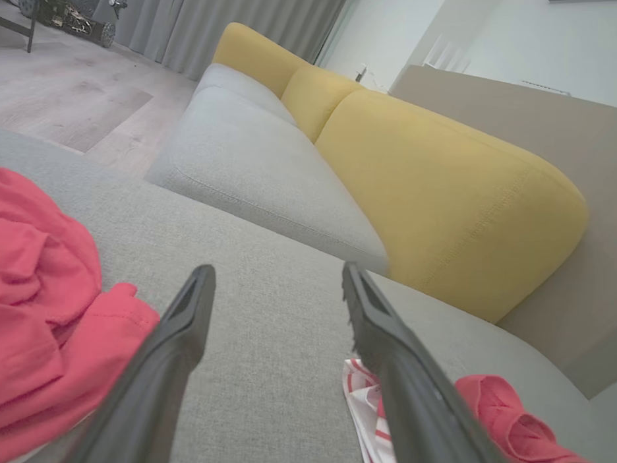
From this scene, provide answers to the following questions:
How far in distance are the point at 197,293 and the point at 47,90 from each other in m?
1.80

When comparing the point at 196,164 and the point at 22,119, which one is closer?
the point at 196,164

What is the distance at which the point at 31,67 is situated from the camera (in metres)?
1.43

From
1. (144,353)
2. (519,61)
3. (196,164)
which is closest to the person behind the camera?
(144,353)

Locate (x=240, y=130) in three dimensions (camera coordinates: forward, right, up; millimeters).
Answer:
(886, -188, 277)

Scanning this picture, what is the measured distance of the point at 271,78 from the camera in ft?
8.69

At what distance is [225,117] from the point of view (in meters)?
0.93

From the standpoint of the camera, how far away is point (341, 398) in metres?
0.25

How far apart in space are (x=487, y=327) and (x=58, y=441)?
0.66 meters

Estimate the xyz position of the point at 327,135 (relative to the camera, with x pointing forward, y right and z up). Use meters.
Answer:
(1.541, 0.087, 0.447)

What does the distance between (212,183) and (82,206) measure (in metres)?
0.31

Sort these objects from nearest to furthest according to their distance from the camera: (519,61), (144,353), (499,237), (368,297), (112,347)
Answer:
(144,353) < (368,297) < (112,347) < (499,237) < (519,61)

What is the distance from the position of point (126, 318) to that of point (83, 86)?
194.7 cm

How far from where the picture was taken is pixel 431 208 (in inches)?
31.33

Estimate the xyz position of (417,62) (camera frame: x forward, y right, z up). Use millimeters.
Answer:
(1818, 582, 906)

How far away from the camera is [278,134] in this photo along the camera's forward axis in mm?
1116

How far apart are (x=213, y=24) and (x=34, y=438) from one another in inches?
148.33

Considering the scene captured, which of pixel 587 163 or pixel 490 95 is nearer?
pixel 587 163

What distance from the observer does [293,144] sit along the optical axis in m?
1.10

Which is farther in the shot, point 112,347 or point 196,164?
point 196,164

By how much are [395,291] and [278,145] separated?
62.2cm

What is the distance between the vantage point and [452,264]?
73.0cm

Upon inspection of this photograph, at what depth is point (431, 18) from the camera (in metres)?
1.74
